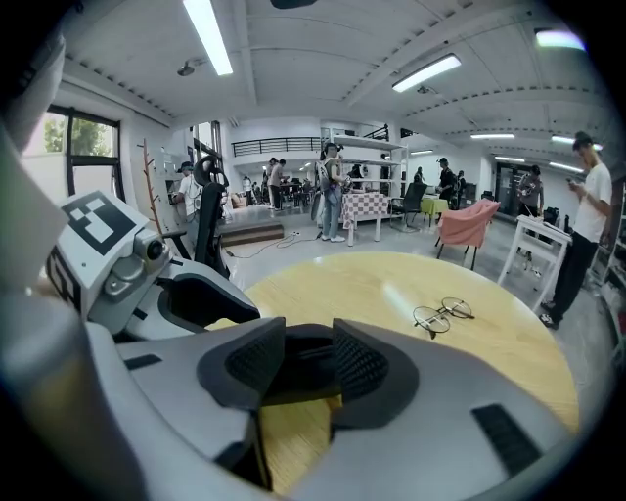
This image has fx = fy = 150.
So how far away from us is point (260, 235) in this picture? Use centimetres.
292.6cm
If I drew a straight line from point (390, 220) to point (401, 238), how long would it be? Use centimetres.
99.1cm
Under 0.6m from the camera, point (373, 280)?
yes
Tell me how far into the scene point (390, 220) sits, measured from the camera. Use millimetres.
3273mm
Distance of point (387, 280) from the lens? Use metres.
0.275m
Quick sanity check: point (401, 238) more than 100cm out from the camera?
yes
